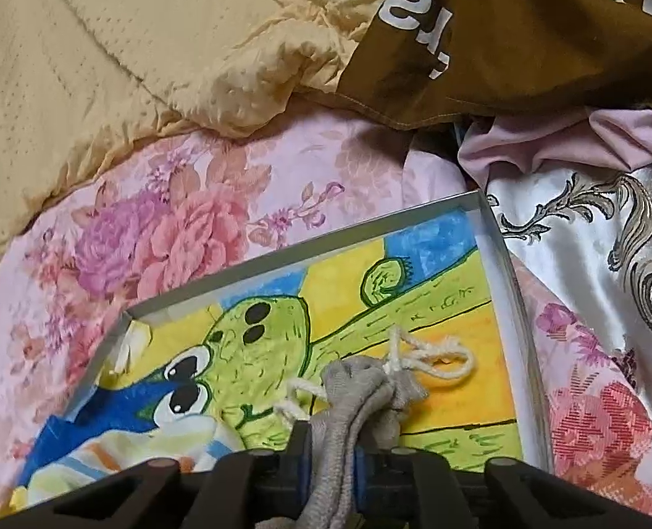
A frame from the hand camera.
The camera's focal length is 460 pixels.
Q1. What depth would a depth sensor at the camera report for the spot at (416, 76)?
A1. About 399 mm.

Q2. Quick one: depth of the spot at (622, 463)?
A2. About 142 mm.

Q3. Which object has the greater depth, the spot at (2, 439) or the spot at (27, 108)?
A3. The spot at (27, 108).

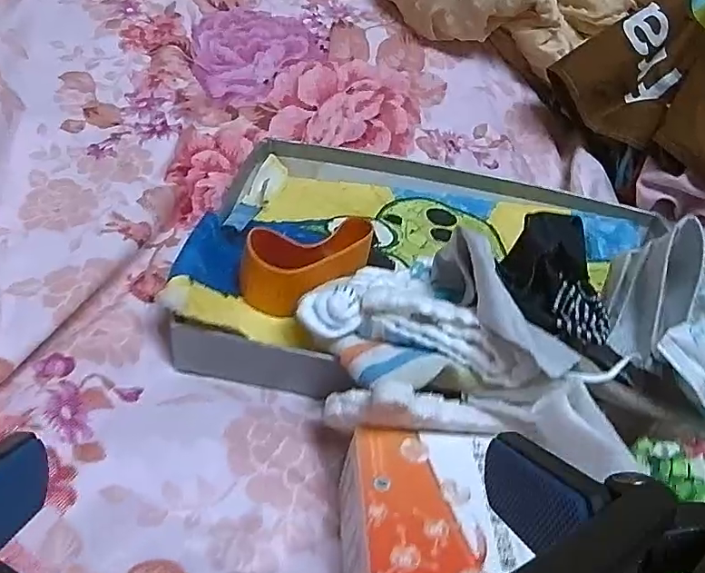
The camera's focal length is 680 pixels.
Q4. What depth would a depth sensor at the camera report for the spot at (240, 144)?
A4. About 565 mm.

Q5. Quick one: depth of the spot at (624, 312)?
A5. About 363 mm.

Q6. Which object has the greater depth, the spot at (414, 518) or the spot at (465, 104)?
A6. The spot at (465, 104).

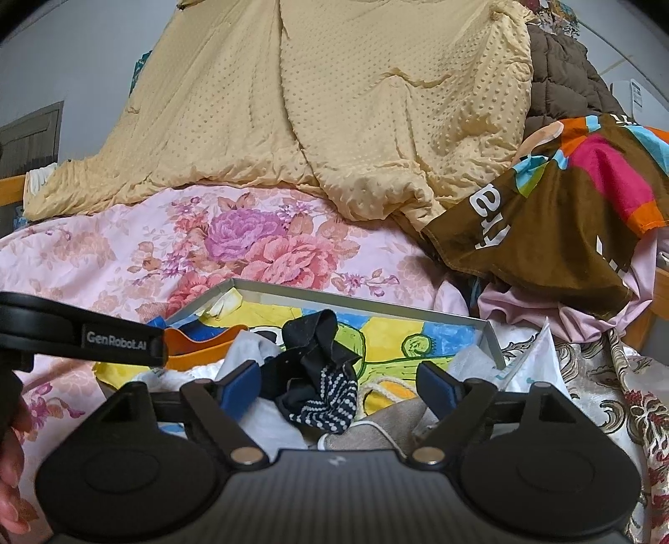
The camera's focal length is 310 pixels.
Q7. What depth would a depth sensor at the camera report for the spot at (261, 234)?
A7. About 503 mm.

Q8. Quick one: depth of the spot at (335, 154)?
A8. About 564 mm.

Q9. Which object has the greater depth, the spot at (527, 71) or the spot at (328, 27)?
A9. The spot at (328, 27).

